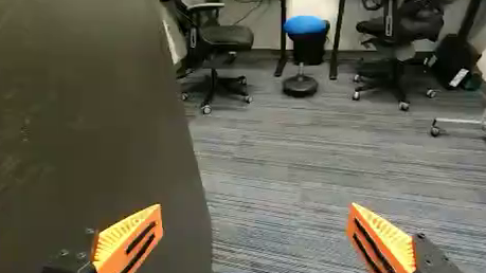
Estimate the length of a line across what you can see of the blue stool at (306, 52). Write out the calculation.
Actual size ≈ 60.2 cm
Endpoints: (305, 95), (307, 16)
Size in the image = √((307 - 305)² + (95 - 16)²) = 79 px
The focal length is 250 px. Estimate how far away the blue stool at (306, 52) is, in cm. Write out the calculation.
Distance = focal length · actual size / size in the image = 250 · 60.2 / 79 = 190.5 cm
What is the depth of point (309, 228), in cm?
118.0
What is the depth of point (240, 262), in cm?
106.7
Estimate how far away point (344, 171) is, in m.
1.459
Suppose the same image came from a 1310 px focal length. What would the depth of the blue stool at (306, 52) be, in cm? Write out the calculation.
Distance = focal length · actual size / size in the image = 1310 · 60.2 / 79 = 998.3 cm
